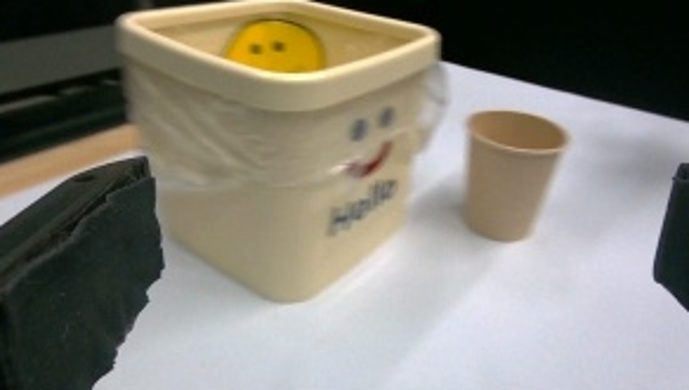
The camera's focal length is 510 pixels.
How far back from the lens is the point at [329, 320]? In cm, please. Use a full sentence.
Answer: Seen from the camera, the point at [329, 320] lies at a depth of 31.2 cm.
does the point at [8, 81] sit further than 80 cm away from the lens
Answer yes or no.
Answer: yes
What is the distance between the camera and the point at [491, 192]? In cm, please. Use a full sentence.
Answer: The point at [491, 192] is at a depth of 36.5 cm.
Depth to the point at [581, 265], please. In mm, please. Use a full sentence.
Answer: Measured from the camera, the point at [581, 265] is 360 mm away.
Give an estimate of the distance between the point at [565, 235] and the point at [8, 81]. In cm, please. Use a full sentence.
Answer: As the crow flies, the point at [565, 235] to the point at [8, 81] is 205.2 cm.
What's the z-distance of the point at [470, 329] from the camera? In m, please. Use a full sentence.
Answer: The camera sees the point at [470, 329] at a depth of 0.309 m.
